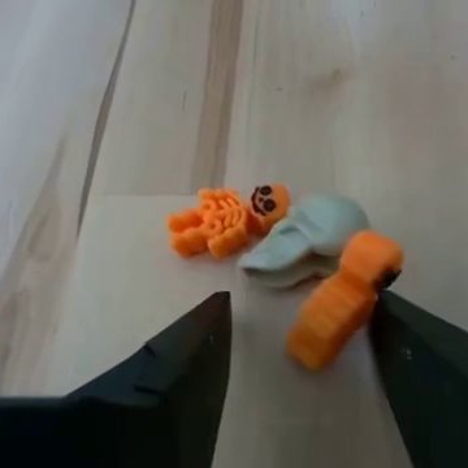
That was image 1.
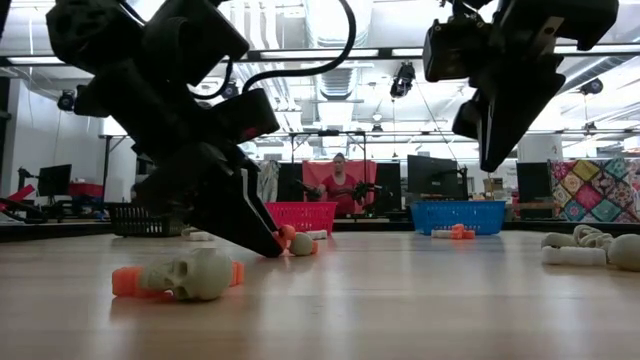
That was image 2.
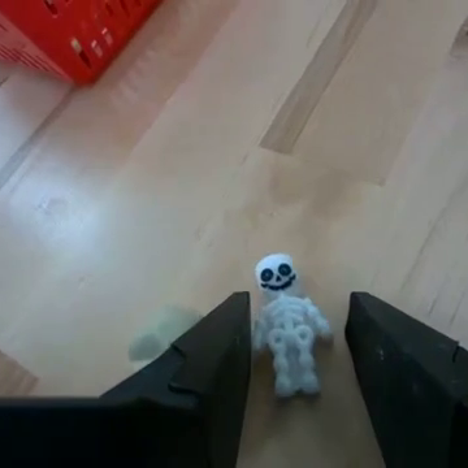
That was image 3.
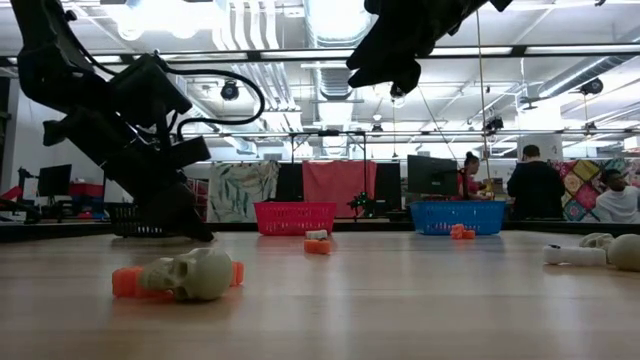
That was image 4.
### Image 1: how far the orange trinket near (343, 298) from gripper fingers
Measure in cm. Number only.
2.0

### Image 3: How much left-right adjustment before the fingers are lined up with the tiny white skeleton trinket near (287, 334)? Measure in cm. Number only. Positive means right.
-0.5

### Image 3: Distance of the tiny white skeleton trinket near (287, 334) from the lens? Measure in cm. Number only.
9.8

